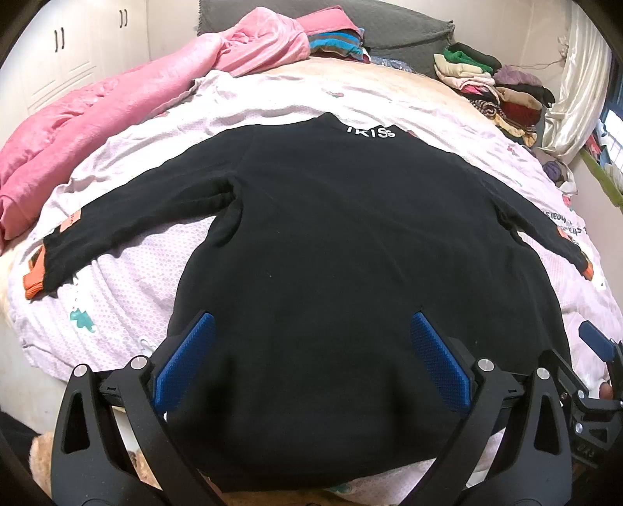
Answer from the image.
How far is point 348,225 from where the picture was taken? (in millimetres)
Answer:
It's about 223 millimetres away.
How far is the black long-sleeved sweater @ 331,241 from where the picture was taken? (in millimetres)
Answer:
It's about 208 millimetres away.
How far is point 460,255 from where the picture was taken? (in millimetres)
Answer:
It's about 216 millimetres away.
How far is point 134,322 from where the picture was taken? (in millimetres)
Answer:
It's about 137 millimetres away.
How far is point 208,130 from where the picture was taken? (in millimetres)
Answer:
It's about 324 millimetres away.
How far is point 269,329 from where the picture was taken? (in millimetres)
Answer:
It's about 150 millimetres away.
